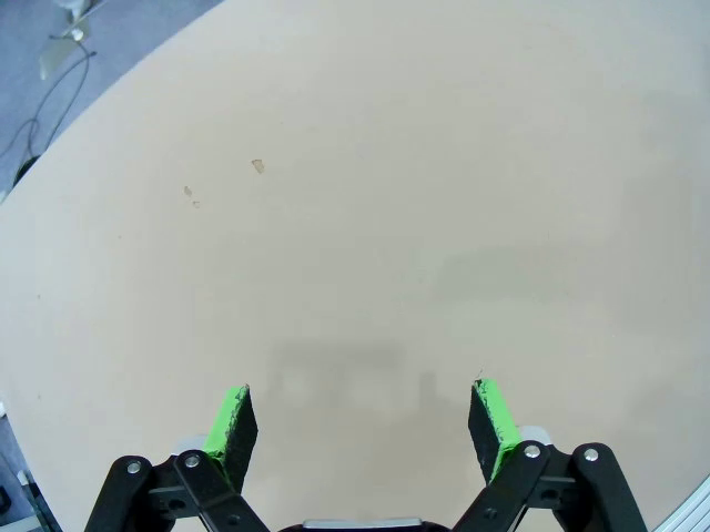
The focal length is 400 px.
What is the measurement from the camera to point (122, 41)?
1228 mm

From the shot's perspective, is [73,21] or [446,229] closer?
[446,229]

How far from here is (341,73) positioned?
0.28 m

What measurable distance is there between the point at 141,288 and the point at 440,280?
0.22 m

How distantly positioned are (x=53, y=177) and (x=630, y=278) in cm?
50.6

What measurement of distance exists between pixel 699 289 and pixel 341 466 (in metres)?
0.29

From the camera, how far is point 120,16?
125.8 cm

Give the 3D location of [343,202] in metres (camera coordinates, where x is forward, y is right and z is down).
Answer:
(0.265, -0.013, -0.057)

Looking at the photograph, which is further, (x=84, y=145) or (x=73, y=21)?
(x=73, y=21)

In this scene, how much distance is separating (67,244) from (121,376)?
13.4cm

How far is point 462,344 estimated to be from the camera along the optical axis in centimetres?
24.7

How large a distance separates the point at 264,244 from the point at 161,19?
159.8cm

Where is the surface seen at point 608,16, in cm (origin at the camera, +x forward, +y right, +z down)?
(25.6, 22.5, -24.8)

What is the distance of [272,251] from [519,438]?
20.7cm

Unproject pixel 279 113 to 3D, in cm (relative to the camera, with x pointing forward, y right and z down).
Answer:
(27.7, -6.3, -13.0)

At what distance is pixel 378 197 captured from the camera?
0.26m

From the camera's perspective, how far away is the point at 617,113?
0.25 metres

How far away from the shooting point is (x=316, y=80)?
0.909ft

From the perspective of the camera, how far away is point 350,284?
259 mm

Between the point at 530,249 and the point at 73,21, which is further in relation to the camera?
the point at 73,21

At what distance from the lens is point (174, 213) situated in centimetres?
27.8
